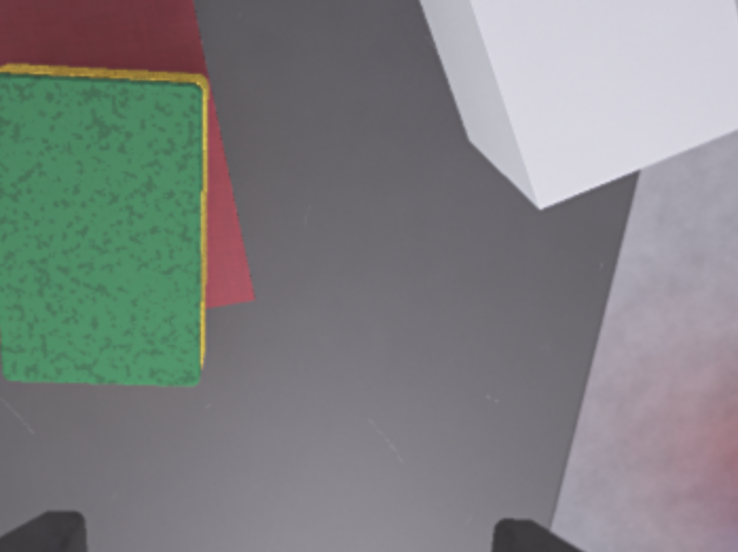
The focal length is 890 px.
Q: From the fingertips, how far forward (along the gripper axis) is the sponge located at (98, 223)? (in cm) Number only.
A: 21.9
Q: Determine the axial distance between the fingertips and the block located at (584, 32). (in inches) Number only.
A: 6.1
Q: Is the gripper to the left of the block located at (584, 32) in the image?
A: Yep
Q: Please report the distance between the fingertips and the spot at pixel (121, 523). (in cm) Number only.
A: 31.2
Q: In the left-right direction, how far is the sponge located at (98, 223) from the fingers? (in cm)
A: left 7.0
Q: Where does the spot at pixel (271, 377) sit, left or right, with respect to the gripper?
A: left
